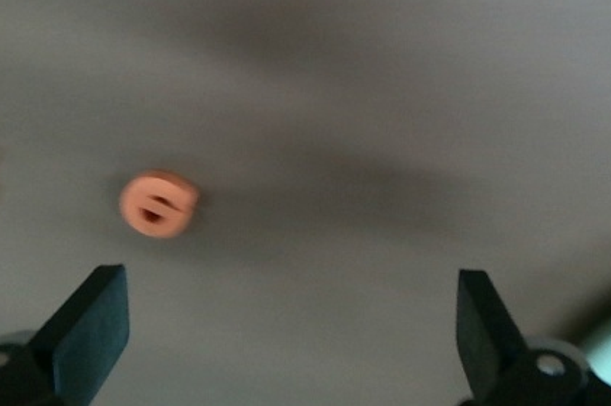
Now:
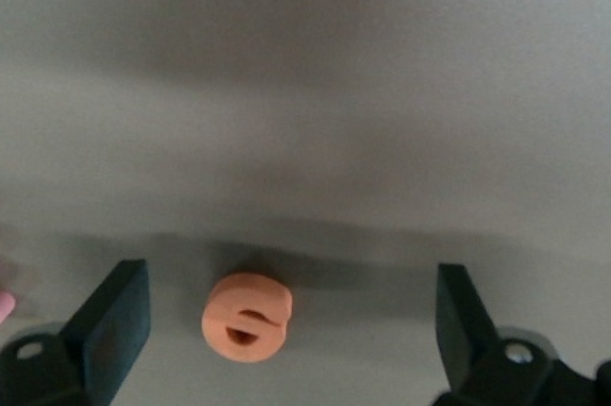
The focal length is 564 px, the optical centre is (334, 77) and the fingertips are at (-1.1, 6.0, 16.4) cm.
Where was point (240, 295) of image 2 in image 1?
[153, 183]
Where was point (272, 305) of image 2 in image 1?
[178, 196]
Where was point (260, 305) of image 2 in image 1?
[169, 195]
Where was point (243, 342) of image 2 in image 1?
[153, 221]
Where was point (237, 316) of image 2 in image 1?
[149, 200]
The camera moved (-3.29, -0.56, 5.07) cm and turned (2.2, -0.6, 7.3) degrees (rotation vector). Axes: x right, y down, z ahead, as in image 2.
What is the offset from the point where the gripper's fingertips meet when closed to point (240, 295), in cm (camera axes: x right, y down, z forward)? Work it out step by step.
Match in image 1: (153, 183)
Lens distortion: small
With the camera's turn undone = (153, 183) rotated by (-2.2, 0.6, -7.3) degrees = (174, 227)
Shift in y = 227 - 295 = -68 px
Pixels from centre = 227 - 77 = 150 px
Depth = (focal length × move down - pixels from centre × move ahead) / shift = (564 × (-0.56) - 150 × 5.07) / (-68) = (-315.84 - 760.5) / (-68) = -1076.34 / (-68) = 15.8 cm
Right of the camera = (x - centre x) × depth / focal length = (240 - 334) × 15.8 / 564 = -2.6 cm
Down from the camera = (y - centre y) × depth / focal length = (295 - 77) × 15.8 / 564 = 6.1 cm
Offset = (right, down, depth) - fingertips = (-2.6, 6.1, 15.8) - (-1.1, 6.0, 16.4) = (-1.5, 0.1, -0.6) cm
Between the fingers? yes
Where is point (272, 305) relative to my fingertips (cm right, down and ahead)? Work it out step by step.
Match in image 1: (178, 196)
Lens distortion: small
With the camera's turn undone = (178, 196) rotated by (-2.2, 0.6, -7.3) degrees = (201, 237)
Shift in x = 201 - 272 = -71 px
Pixels from centre = 201 - 334 = -133 px
Depth = (focal length × move right - pixels from centre × move ahead) / shift = (564 × (-3.29) - (-133) × 5.07) / (-71) = (-1855.56 - (-674.31)) / (-71) = -1181.25 / (-71) = 16.6 cm
Right of the camera = (x - centre x) × depth / focal length = (272 - 334) × 16.6 / 564 = -1.8 cm
Down from the camera = (y - centre y) × depth / focal length = (305 - 77) × 16.6 / 564 = 6.7 cm
Offset = (right, down, depth) - fingertips = (-1.8, 6.7, 16.6) - (-1.1, 6.0, 16.4) = (-0.7, 0.7, 0.2) cm
Between the fingers? yes
